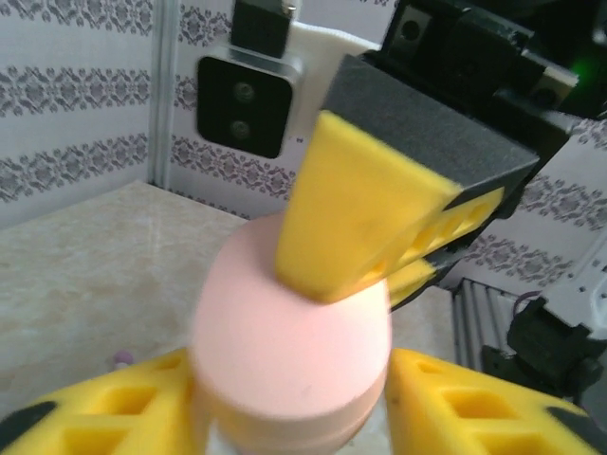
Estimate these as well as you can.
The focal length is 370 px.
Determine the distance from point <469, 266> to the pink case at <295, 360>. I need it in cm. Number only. 75.5
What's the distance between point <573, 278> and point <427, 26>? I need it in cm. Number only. 39.1
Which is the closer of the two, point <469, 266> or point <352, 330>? point <352, 330>
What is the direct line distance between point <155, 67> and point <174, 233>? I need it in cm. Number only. 37.8
